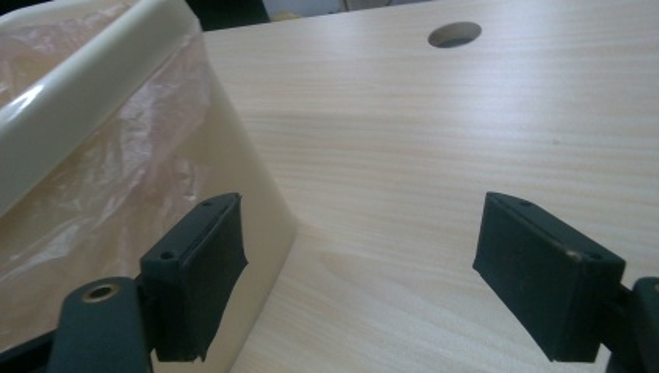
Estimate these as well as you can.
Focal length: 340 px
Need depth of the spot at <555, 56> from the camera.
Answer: 26.5 centimeters.
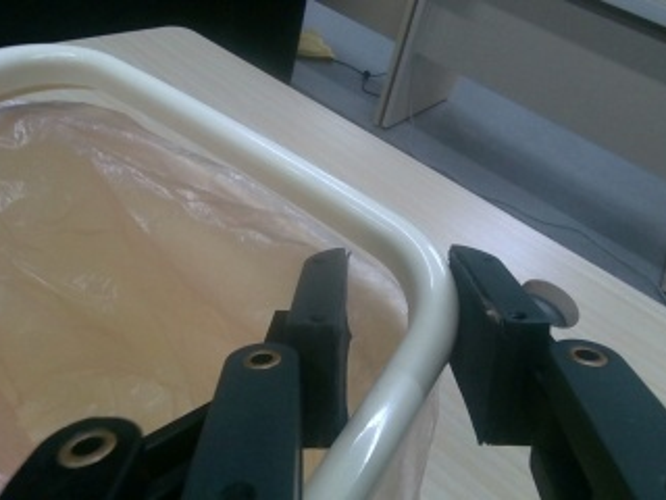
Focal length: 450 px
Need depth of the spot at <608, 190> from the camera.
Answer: 191.5 centimeters.
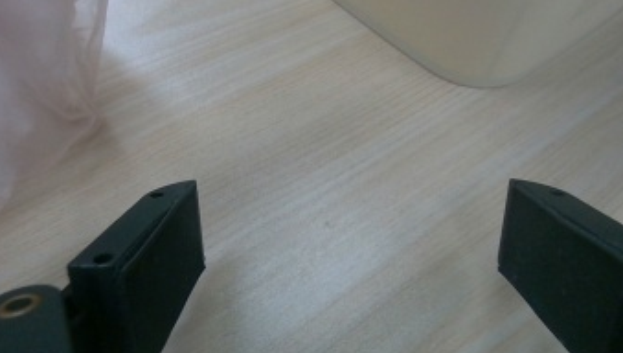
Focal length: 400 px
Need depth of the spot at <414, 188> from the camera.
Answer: 12.9 centimeters.
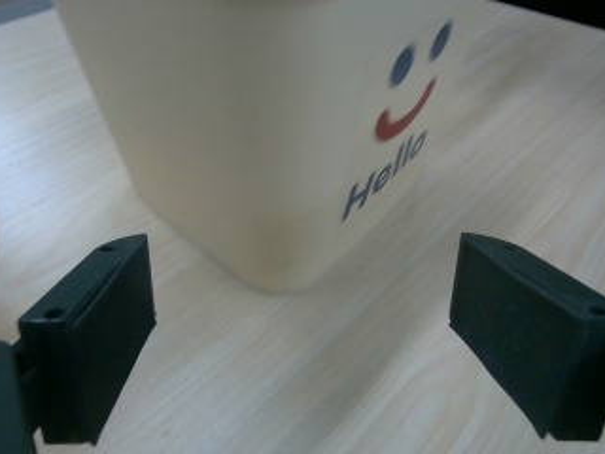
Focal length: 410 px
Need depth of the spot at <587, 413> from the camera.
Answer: 7.0 centimeters.
